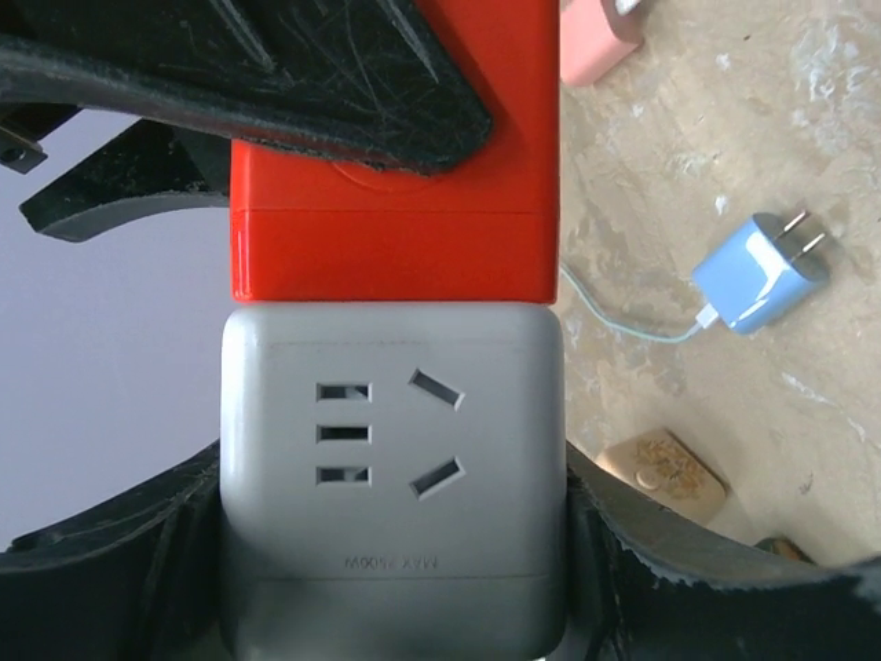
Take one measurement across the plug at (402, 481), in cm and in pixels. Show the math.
Physical size ≈ 5.5 cm
Opposite edges: (220, 481), (565, 481)
Size in the image = 565 - 220 = 345 px
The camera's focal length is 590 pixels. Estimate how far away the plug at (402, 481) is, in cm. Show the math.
Distance = focal length · physical size / size in the image = 590 · 5.5 / 345 = 9.4 cm
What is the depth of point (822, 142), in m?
0.266
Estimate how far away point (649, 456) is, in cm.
33.4
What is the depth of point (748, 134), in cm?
29.3
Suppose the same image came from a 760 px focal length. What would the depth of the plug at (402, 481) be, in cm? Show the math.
Distance = focal length · physical size / size in the image = 760 · 5.5 / 345 = 12.1 cm
